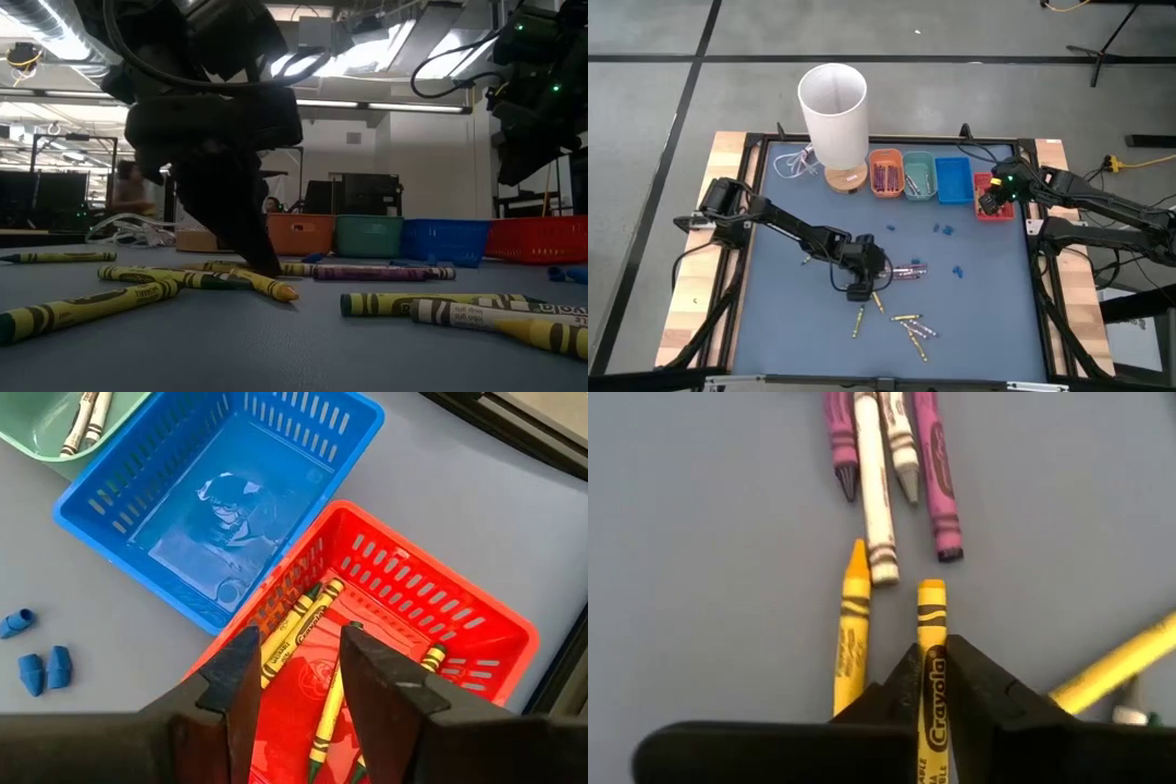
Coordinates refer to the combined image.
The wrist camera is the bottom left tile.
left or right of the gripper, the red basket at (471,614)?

right

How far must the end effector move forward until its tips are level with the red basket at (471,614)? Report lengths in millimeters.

60 mm

